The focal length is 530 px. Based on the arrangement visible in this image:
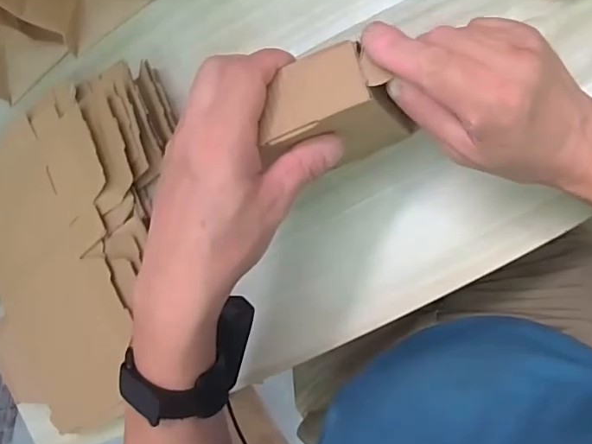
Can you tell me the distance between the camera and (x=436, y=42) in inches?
10.11

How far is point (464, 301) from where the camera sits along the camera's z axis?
51.5 cm

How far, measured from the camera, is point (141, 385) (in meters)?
0.296

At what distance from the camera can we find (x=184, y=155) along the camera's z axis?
0.284 m

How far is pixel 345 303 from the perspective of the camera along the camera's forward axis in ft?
1.390

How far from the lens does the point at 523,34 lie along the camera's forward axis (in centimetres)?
24.8

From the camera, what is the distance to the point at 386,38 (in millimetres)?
267

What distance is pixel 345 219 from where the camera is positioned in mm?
420

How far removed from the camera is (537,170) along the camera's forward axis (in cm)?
26.8

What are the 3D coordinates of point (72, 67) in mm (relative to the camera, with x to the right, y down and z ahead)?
(-244, -150, 510)

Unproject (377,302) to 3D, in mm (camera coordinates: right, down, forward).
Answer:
(63, 64, 417)
